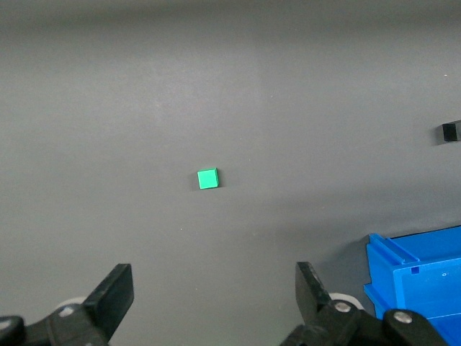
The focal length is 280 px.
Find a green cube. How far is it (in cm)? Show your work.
Position in the image: (207, 179)
Edge pixels: (198, 180), (219, 177)
Size in pixels = √((219 - 198)² + (180 - 177)²) = 21 px
Real size ≈ 4.3 cm
Depth = focal length × real size / size in pixels = 280 × 4.3 / 21 = 57.3 cm
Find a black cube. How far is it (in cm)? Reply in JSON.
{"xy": [449, 131], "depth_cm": 55.6}
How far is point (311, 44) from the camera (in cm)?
54.9
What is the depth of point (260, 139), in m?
0.578
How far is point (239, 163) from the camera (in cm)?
58.6
